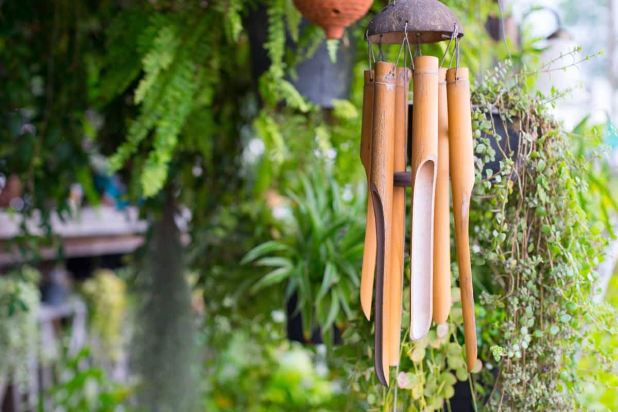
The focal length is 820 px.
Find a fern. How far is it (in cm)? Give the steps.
Pixel: (163, 97)
Opposite edges: (142, 193), (179, 25)
Size in the image = sqrt((179 - 142)**2 + (193 - 25)**2) = 172 px
Physical size ~ 34.8 cm
Depth = focal length * physical size / size in the image = 820 * 34.8 / 172 = 165.9 cm
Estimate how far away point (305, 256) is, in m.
1.777
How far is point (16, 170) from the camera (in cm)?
195.0
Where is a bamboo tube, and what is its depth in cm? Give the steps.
Pixel: (382, 207)
Opposite edges: (382, 62), (382, 383)
Size in the image = 383 - 62 = 321 px
Physical size ~ 44.8 cm
Depth = focal length * physical size / size in the image = 820 * 44.8 / 321 = 114.4 cm
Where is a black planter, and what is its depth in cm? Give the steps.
Pixel: (498, 146)
Opposite edges: (408, 133), (519, 141)
Size in the image = sqrt((519 - 408)**2 + (141 - 133)**2) = 111 px
Physical size ~ 17.0 cm
Depth = focal length * physical size / size in the image = 820 * 17.0 / 111 = 125.6 cm
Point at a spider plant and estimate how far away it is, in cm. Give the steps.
Pixel: (317, 253)
Opposite edges: (307, 338), (323, 170)
Size in the image = sqrt((323 - 307)**2 + (338 - 170)**2) = 169 px
Physical size ~ 36.0 cm
Depth = focal length * physical size / size in the image = 820 * 36.0 / 169 = 174.7 cm
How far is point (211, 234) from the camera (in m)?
2.181
